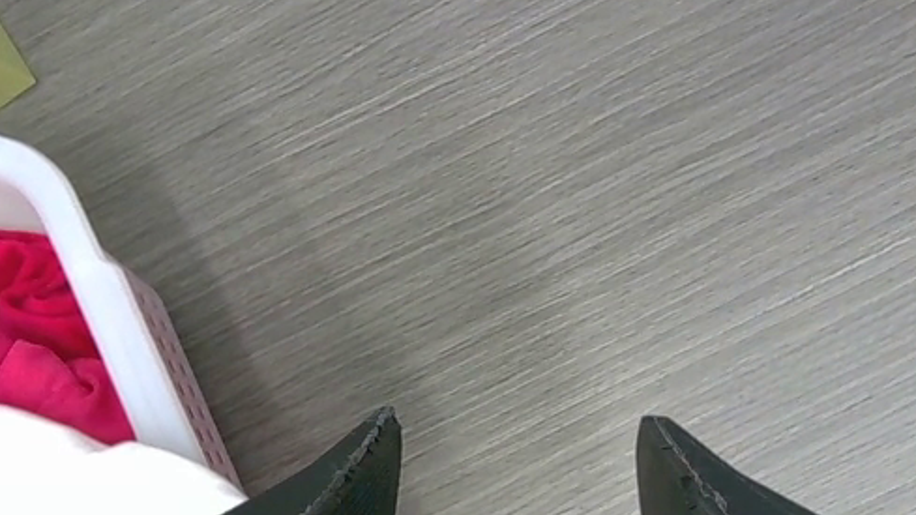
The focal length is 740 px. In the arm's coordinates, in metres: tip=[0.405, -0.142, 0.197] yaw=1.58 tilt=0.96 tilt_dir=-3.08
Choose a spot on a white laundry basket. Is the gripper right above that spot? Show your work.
White laundry basket: at (0, 184)
Spot straight below the gripper: (559, 412)
Error right in the picture: about -0.179 m
Error up in the picture: about 0.077 m
Picture right, in the arm's axes = (cos(yaw), sin(yaw)) = (cos(1.58), sin(1.58)) = (-0.009, 1.000)
Picture up, in the arm's axes = (-sin(yaw), cos(yaw)) = (-1.000, -0.009)
Move = error right * picture right + error up * picture up = -0.179 * (-0.009, 1.000) + 0.077 * (-1.000, -0.009) = (-0.075, -0.180) m
Target = tip + move = (0.405, -0.142) + (-0.075, -0.180) = (0.330, -0.322) m
Distance to move = sqrt((-0.075)^2 + (-0.180)^2) = 0.195 m
Lined up (within 0.02 m)? 0.195 >= 0.02, so no
